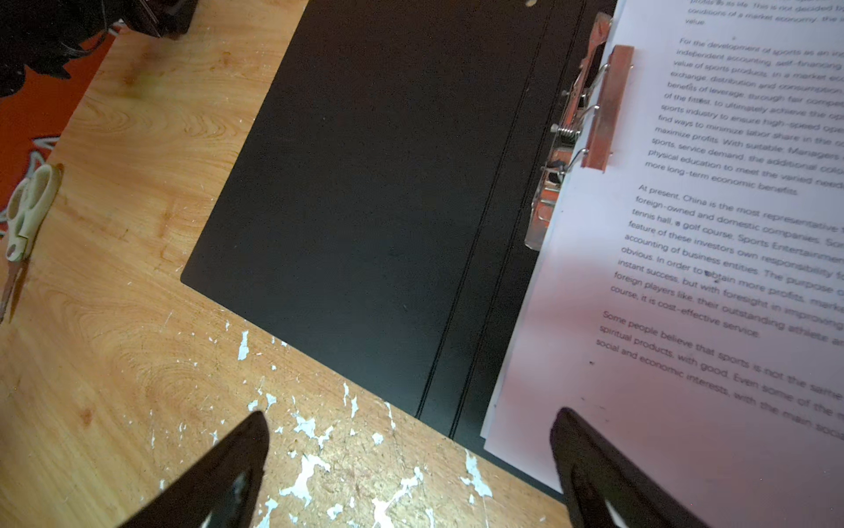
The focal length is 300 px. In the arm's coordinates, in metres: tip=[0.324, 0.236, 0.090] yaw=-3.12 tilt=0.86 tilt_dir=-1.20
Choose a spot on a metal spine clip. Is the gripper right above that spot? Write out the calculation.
Metal spine clip: at (575, 128)
Spot straight below the gripper: (457, 398)
Gap right in the image ≈ 0.077 m
Gap up in the image ≈ 0.134 m
Image right, in the arm's axes = (cos(yaw), sin(yaw)) = (cos(-3.12), sin(-3.12)) = (-1.000, -0.022)
Image up, in the arm's axes = (-sin(yaw), cos(yaw)) = (0.022, -1.000)
Move = gap right * image right + gap up * image up = 0.077 * (-1.000, -0.022) + 0.134 * (0.022, -1.000) = (-0.074, -0.136) m
Goal = tip + move = (0.324, 0.236) + (-0.074, -0.136) = (0.250, 0.100) m
Distance to move = sqrt((-0.074)^2 + (-0.136)^2) = 0.155 m
Lined up (within 0.02 m)? 0.155 >= 0.02, so no
